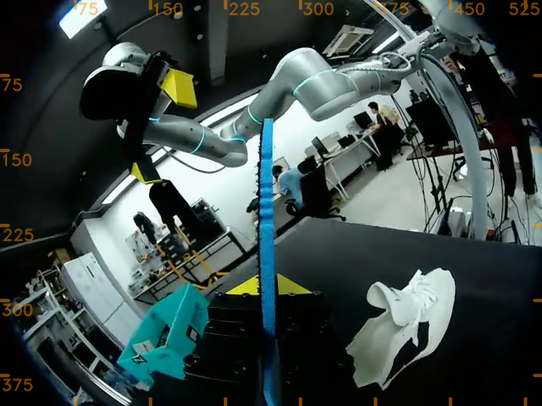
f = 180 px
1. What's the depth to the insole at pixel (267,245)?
0.06 m
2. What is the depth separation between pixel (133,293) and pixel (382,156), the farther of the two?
0.60 m
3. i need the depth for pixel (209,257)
3.14 m
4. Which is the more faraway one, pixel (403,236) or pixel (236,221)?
pixel (236,221)
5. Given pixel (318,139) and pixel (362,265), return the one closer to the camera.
pixel (362,265)
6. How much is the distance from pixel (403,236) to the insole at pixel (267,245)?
0.51 m
